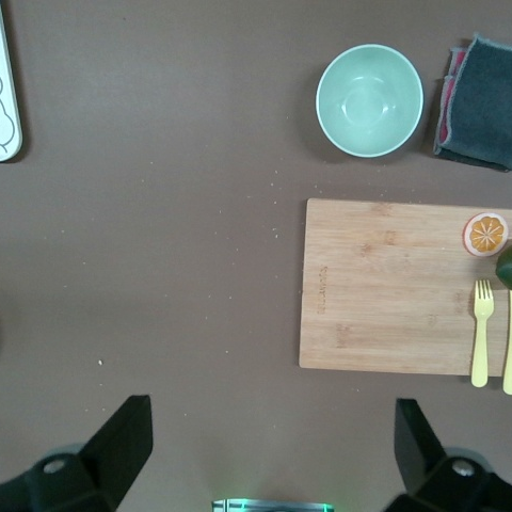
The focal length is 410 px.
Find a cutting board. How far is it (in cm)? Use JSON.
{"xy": [390, 271], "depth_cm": 54.7}
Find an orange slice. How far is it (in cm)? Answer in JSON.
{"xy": [485, 234], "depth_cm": 52.8}
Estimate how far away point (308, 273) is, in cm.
55.0
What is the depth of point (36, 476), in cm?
10.1
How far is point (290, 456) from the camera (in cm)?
63.6
